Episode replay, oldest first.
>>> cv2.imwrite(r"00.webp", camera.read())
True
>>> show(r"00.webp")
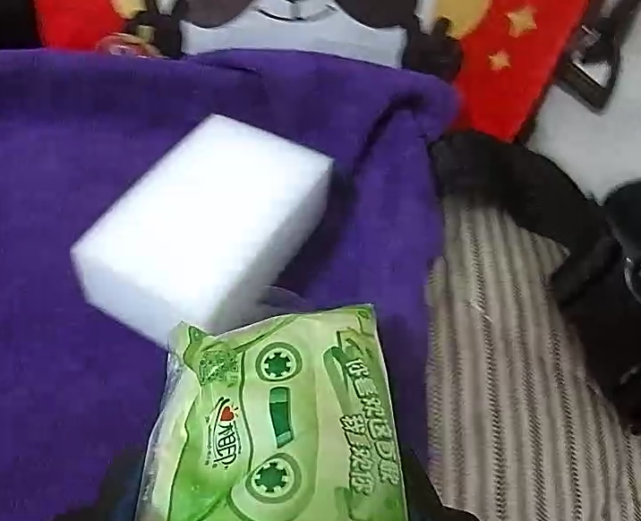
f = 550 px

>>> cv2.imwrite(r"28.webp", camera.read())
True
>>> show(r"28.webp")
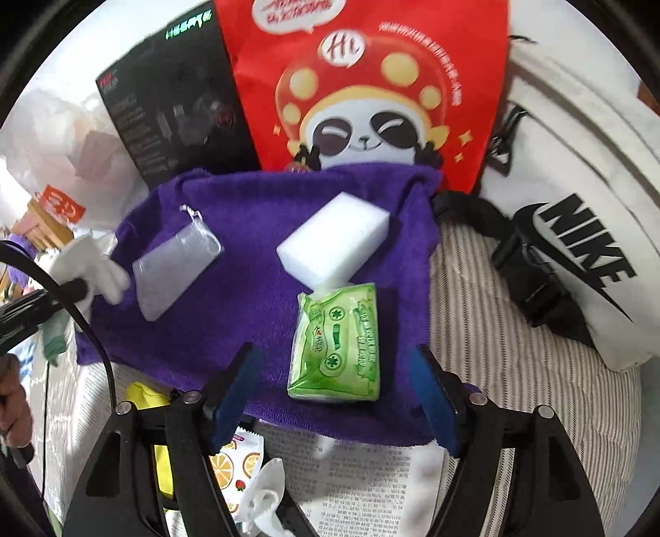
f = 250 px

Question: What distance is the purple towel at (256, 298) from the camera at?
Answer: ~8 in

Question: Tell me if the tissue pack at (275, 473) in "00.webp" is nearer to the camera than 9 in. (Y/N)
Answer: Y

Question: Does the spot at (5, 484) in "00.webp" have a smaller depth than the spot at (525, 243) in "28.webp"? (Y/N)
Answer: Y

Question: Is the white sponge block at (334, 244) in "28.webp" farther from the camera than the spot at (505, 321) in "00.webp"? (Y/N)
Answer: N

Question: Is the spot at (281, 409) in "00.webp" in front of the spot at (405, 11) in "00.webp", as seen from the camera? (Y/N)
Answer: Y

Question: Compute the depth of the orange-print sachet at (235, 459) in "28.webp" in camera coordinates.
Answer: ~5 in

